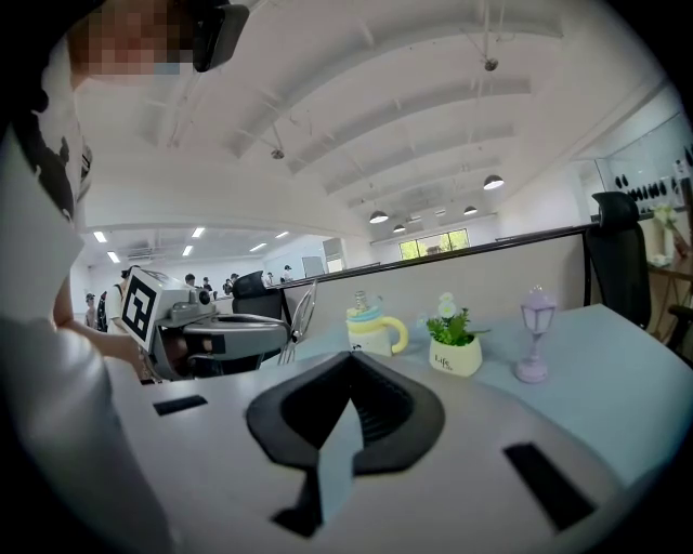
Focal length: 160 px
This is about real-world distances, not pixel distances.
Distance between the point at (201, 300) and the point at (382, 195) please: 5.52 metres.
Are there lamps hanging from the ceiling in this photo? Yes, several lamps hang from the ceiling.
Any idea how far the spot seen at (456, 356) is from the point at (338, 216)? 5.32 metres.
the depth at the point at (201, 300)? 0.15 metres.
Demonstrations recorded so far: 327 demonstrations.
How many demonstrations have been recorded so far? 327 demonstrations.
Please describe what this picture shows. The picture shows a fisheye view from a gripper facing a light blue table that holds a yellow-handled cup, a small potted plant and a purple lantern-shaped ornament, with a person holding a similar device at the left and a large white room behind.
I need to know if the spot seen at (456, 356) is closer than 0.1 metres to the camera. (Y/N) N.
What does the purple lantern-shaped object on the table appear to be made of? It appears to be made of plastic.
